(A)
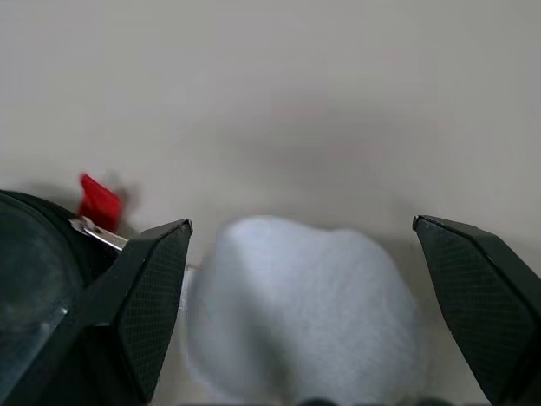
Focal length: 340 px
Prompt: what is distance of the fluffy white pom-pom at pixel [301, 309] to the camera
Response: 9.0cm, roughly.

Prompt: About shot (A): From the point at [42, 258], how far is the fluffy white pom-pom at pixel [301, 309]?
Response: Just about 9.3cm.

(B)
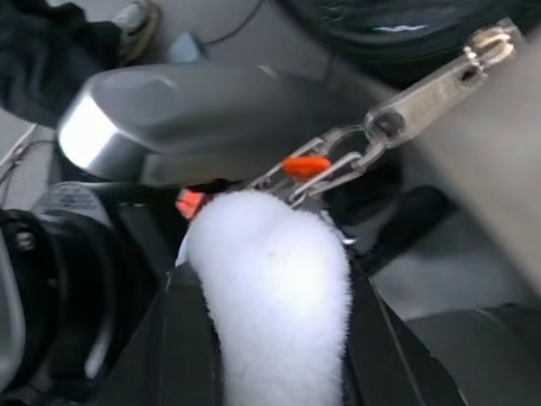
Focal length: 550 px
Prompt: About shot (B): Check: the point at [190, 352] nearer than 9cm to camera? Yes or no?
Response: yes

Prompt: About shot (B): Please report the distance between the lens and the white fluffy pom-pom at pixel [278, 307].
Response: Estimated at 7.1cm.

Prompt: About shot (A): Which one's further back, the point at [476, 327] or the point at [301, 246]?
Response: The point at [301, 246] is further away.

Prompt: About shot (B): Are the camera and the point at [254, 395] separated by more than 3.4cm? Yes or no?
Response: yes

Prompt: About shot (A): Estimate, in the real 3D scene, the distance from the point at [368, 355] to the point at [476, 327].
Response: The distance is about 2.5cm.

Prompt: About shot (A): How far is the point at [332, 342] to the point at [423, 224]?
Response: About 4.2cm apart.

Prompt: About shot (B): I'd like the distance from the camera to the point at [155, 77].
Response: Close to 35.8cm.

